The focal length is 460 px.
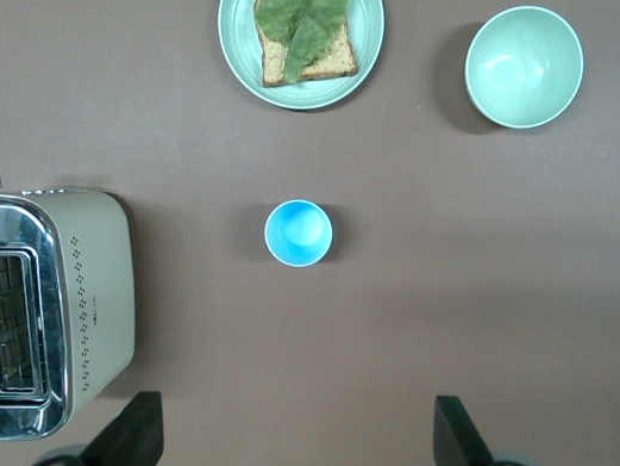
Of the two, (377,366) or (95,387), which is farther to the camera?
(377,366)

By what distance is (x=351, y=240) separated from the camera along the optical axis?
611mm

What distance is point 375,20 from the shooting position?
0.558 metres

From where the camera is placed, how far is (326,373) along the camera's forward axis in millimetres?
636

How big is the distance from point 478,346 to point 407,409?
13.4 centimetres

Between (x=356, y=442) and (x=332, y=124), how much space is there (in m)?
0.443

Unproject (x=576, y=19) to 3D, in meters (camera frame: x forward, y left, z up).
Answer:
(0.562, -0.331, 0.264)

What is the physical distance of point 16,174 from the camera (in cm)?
61.9

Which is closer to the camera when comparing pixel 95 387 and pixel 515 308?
pixel 95 387

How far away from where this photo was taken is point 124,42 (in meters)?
0.591

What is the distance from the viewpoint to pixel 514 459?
0.640 m

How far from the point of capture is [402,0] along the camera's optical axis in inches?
22.39

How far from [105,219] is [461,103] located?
45.7 centimetres

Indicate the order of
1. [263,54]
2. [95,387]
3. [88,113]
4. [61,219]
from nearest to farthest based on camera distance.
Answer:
1. [61,219]
2. [95,387]
3. [263,54]
4. [88,113]

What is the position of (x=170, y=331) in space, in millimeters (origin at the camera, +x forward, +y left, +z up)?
(639, 191, -136)

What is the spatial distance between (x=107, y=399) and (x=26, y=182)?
12.44 inches

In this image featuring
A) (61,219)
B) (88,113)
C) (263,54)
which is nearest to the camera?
(61,219)

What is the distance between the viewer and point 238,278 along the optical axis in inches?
24.61

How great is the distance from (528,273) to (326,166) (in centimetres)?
30.6

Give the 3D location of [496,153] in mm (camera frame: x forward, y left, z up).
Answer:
(587, -241, 103)

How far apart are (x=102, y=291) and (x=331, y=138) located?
32.8 cm

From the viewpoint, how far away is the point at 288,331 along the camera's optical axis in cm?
63.1
